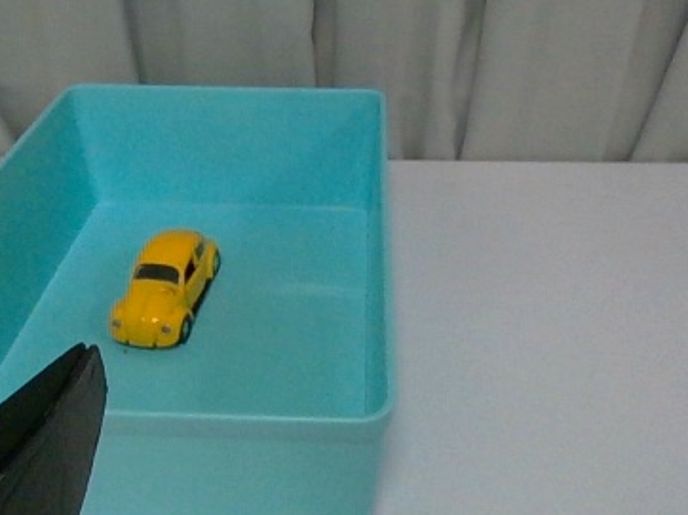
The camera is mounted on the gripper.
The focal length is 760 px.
(1) Give the depth of the point at 211,196 relative to the camera. Answer in cm. Just the number.
Solution: 60.7
(2) Is the point at 436,124 nearer to the point the photo was taken from than the point at 248,363?
Solution: no
(3) How far does the point at 246,506 lie from the point of view of this shot, in cm? Just the number.
Solution: 33.8
(4) Could you estimate how far the point at 57,78 is from the camera, in cm? Just the number.
Solution: 61.4
(5) Compute the norm of the vector from the point at 211,196 to the point at 436,124. Answer in cm. Just the number.
Solution: 20.0
(6) Check whether the distance from the camera to the point at 42,99 is below 30 cm.
Solution: no
